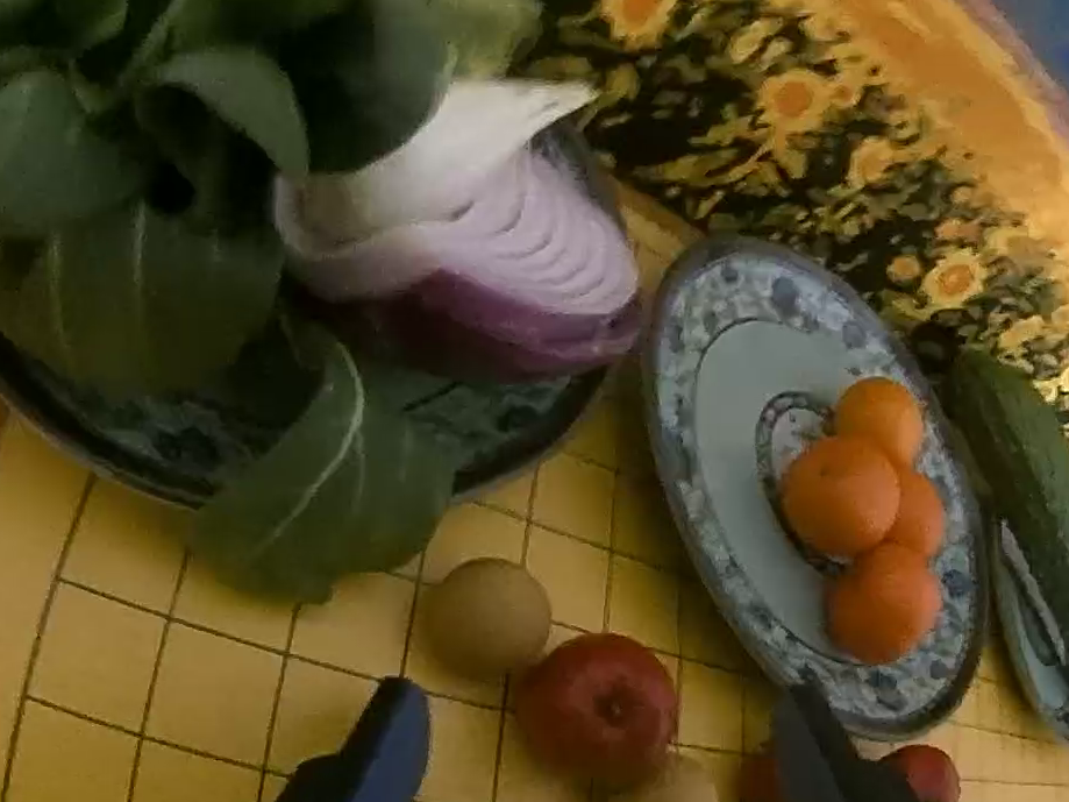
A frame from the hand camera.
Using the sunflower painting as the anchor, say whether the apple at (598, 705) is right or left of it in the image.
left
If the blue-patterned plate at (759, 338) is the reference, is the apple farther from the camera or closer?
closer
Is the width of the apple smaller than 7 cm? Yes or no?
yes
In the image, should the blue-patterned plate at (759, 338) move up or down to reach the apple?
down
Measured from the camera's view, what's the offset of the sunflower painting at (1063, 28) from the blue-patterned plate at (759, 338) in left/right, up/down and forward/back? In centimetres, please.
10.4 cm to the right; 10.5 cm up; 7.7 cm back
